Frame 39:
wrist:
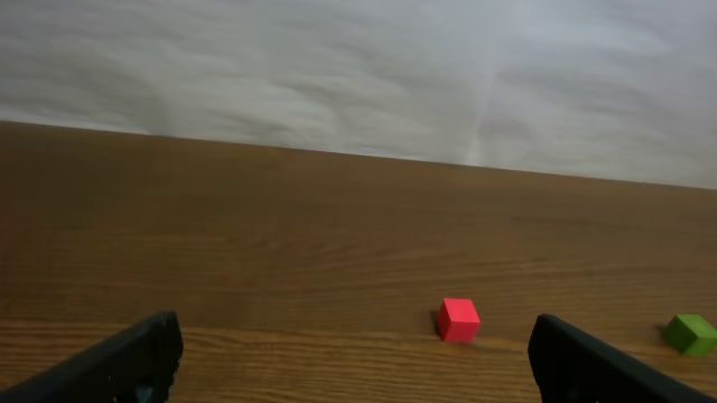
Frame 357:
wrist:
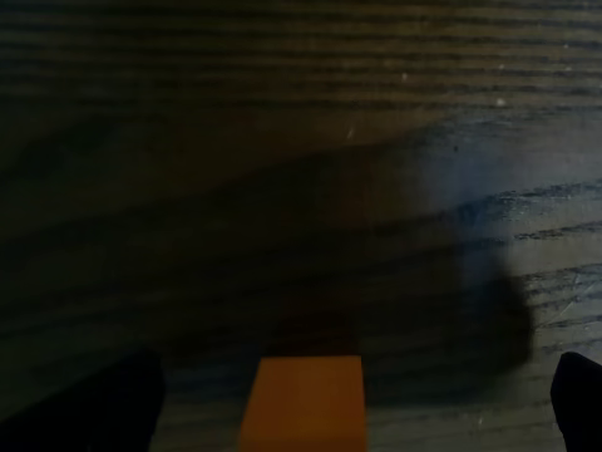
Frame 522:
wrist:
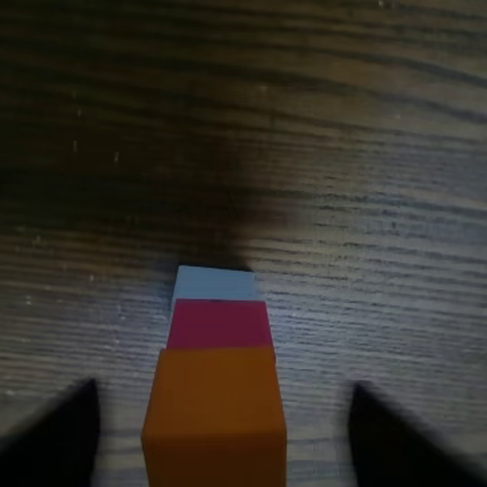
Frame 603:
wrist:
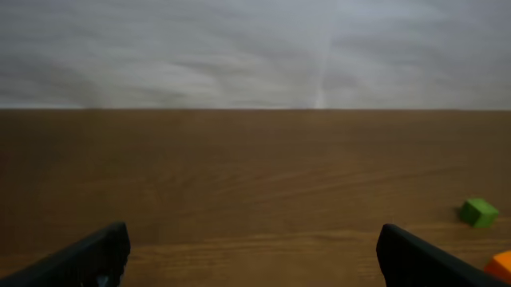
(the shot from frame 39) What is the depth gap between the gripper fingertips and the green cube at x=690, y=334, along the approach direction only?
Around 190 mm.

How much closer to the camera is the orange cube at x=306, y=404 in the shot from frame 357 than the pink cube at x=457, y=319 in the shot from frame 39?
216 mm.

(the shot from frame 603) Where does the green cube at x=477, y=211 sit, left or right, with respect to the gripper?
Right.

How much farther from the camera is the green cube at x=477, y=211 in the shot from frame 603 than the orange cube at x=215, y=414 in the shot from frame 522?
257 mm.

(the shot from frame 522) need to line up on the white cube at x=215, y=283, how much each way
4 mm to the left, 2 mm up.

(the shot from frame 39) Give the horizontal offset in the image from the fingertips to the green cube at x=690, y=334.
299 mm to the right.

